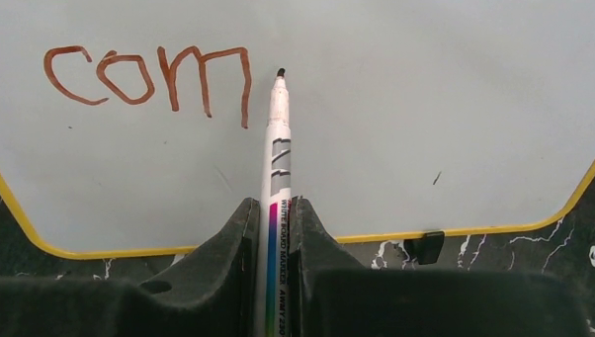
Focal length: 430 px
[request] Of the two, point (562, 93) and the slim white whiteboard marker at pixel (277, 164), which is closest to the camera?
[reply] the slim white whiteboard marker at pixel (277, 164)
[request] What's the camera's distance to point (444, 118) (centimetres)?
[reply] 22.4 cm
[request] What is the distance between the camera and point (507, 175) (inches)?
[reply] 10.2 in
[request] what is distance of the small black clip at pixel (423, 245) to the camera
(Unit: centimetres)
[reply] 29.5 cm
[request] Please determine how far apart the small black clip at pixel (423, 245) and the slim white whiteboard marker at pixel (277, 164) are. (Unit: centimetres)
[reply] 18.4 cm
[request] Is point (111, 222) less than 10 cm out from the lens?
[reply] no
